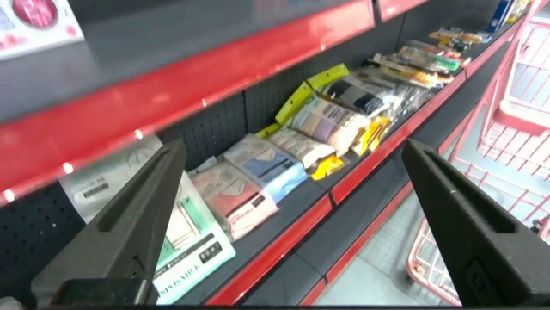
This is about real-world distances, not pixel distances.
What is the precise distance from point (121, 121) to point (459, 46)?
56.70 inches

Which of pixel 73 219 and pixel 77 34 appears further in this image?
pixel 73 219

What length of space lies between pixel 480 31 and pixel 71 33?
5.496 ft

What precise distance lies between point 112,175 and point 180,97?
0.396 m

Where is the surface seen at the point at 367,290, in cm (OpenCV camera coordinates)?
(33.6, 45.3, 99.3)

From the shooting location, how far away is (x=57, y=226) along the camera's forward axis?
1.813 feet

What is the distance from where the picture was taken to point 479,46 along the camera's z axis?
1.213 metres

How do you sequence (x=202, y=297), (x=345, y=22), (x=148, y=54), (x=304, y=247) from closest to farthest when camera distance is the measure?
(x=148, y=54) < (x=345, y=22) < (x=202, y=297) < (x=304, y=247)

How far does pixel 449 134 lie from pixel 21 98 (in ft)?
5.291

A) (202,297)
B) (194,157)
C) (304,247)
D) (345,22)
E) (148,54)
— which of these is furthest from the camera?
(304,247)

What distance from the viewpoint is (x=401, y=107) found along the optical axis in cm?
85.5

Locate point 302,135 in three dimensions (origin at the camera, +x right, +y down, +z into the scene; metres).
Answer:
(0.079, -0.069, 0.752)

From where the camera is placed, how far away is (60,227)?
558mm

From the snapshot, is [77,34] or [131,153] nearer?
[77,34]

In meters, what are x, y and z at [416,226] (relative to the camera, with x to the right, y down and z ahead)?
(0.596, 0.268, 1.160)

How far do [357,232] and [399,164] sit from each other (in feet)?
1.316

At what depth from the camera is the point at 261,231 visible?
0.586 meters

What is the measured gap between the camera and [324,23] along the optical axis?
1.014 feet

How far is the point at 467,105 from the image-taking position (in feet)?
5.085

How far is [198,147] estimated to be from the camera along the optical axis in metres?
0.723

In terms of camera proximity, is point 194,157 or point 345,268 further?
point 345,268

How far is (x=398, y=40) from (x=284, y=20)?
1.105 m

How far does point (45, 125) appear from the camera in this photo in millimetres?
180
